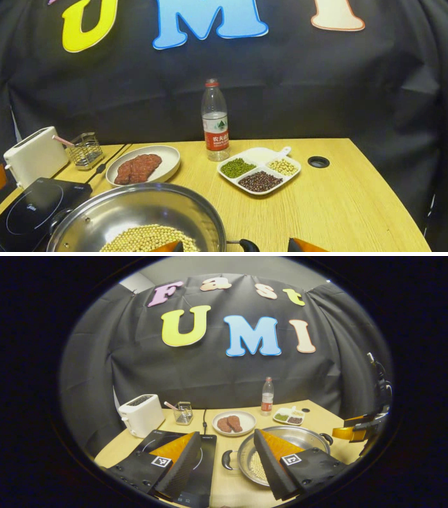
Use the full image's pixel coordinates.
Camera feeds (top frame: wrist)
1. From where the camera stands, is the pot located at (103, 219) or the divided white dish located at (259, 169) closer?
pot
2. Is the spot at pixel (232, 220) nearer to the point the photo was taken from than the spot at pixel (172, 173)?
Yes
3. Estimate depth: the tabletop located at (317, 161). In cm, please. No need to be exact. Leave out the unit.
45
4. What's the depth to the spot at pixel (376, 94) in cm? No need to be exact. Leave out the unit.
49
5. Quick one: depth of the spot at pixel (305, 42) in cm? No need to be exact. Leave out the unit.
50
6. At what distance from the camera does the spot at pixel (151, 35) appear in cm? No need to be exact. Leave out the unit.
56
